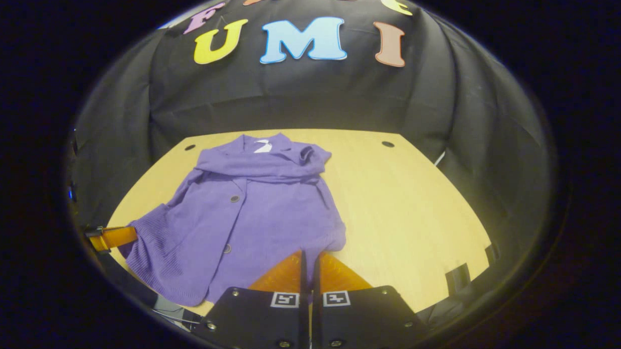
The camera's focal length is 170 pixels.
Q: What is the distance between the camera and the surface at <344, 61>? (Unit: cm) Answer in a sentence.
A: The surface at <344, 61> has a depth from the camera of 48.8 centimetres.
Q: Does the surface at <413, 173> lie beyond 67 centimetres of the camera?
A: No.
Q: What's the range from the camera to the surface at <359, 186>? (Unit: cm) Answer in a sentence.
A: The camera is separated from the surface at <359, 186> by 37.1 centimetres.
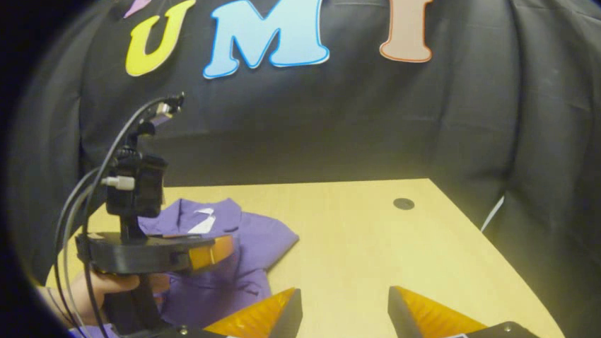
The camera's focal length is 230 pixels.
Q: What is the distance between the camera and the surface at <388, 63>? (Unit: cm) Answer in a sentence.
A: The surface at <388, 63> has a depth from the camera of 49.3 centimetres.
Q: Does the surface at <299, 162> lie beyond 100 centimetres of the camera?
A: No.
Q: What's the range from the camera to the surface at <413, 332>? (Unit: cm) Answer in a sentence.
A: The camera is separated from the surface at <413, 332> by 6.9 centimetres.
